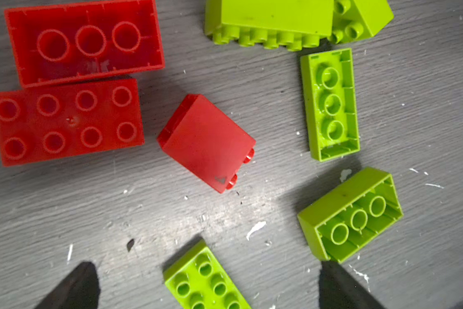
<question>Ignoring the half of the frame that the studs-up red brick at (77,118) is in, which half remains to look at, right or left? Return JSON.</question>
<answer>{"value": "right"}</answer>
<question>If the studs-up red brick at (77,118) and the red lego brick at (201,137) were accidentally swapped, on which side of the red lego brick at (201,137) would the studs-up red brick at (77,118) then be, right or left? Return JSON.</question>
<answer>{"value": "right"}</answer>
